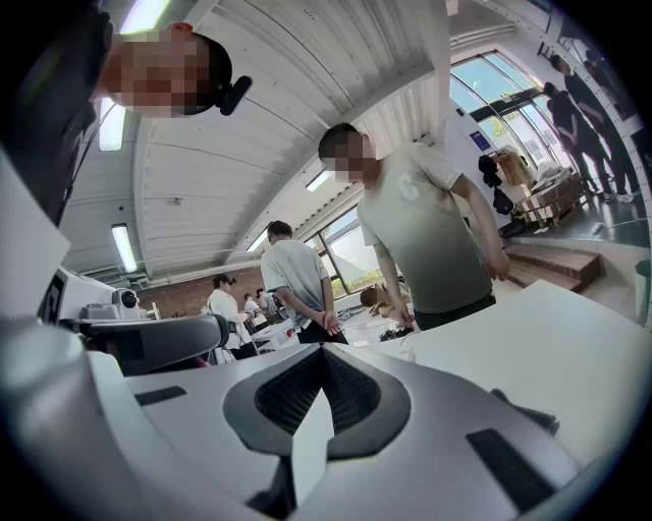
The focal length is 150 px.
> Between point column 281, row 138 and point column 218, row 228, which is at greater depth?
point column 218, row 228
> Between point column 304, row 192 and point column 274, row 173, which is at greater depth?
point column 304, row 192
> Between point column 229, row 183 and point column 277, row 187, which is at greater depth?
point column 277, row 187
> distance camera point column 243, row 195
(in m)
2.16
